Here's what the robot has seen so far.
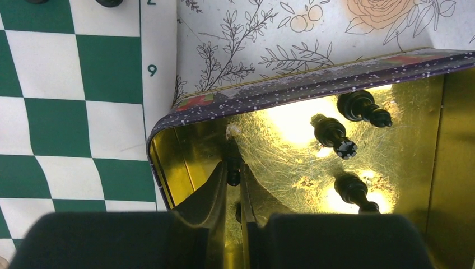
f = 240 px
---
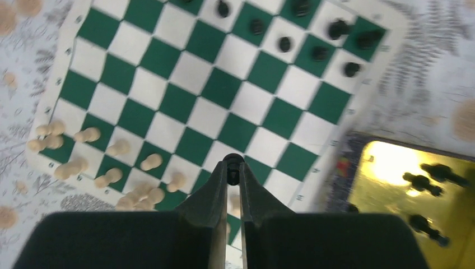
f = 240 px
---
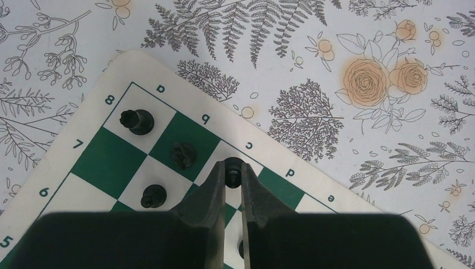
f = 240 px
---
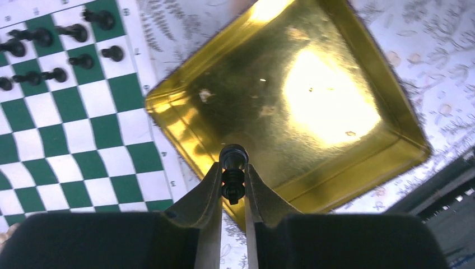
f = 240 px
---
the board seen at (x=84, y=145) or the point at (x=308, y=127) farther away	the board seen at (x=84, y=145)
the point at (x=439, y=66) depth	8.2 inches
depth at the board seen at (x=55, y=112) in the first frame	5.8 inches
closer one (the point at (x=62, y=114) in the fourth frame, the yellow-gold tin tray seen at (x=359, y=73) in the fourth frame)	the yellow-gold tin tray seen at (x=359, y=73) in the fourth frame
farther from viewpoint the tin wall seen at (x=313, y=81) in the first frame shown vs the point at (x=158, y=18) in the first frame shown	the point at (x=158, y=18) in the first frame shown
